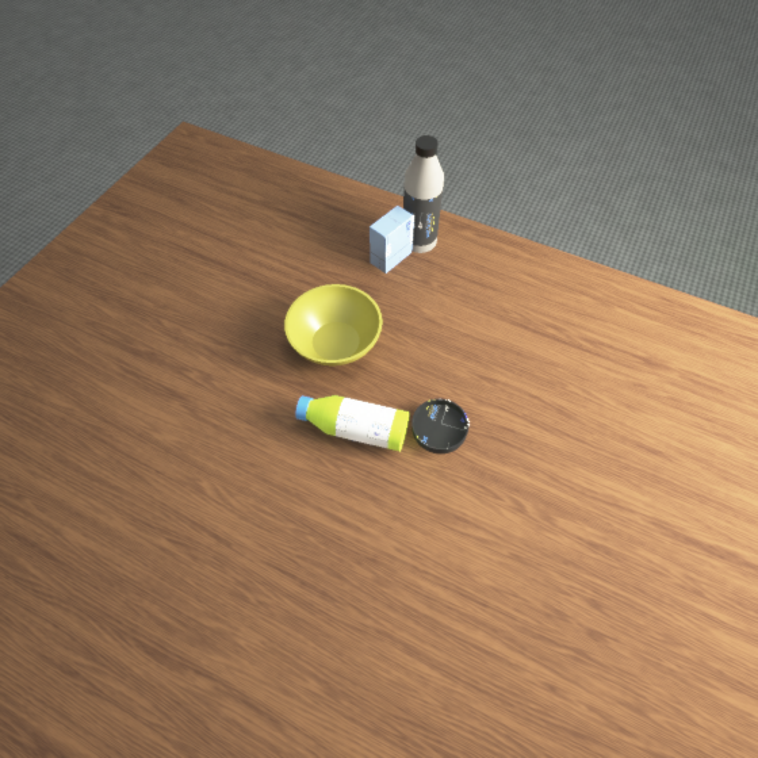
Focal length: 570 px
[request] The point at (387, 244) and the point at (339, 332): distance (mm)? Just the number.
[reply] 147
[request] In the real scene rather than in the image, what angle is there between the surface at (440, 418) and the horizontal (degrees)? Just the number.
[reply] 0
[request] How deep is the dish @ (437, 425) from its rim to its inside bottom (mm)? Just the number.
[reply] 11
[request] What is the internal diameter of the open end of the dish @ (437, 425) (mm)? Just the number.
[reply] 69
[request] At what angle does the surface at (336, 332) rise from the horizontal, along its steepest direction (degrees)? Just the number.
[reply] 0
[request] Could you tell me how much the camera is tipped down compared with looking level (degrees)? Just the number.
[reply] 59
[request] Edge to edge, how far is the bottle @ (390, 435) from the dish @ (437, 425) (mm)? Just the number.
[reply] 5
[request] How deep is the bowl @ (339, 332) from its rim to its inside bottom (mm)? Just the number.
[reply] 45
